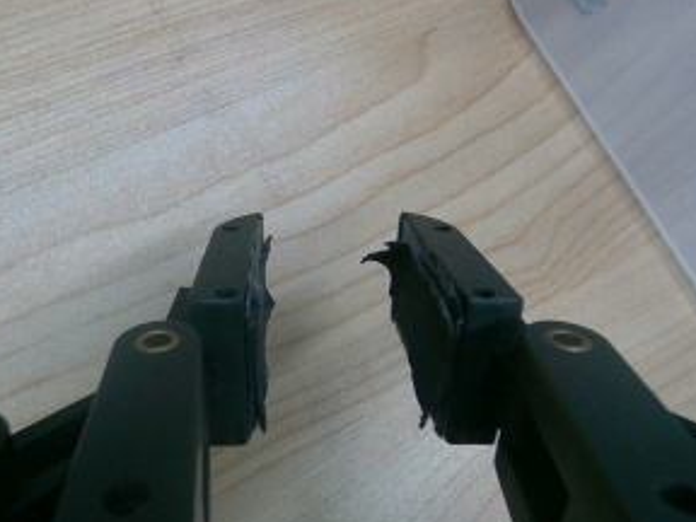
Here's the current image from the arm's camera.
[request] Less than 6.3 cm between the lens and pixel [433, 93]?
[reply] Nope.
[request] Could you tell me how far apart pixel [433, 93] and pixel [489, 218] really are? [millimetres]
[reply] Just about 39 mm.
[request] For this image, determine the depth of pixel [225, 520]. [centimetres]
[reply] Somewhere near 11.2 cm.
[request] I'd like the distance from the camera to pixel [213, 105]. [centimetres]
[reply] It's roughly 13.6 cm from the lens.
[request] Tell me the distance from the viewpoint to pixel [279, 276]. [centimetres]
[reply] I'd estimate 12.9 cm.
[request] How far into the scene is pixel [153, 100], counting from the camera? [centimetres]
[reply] It's 13.2 cm away.
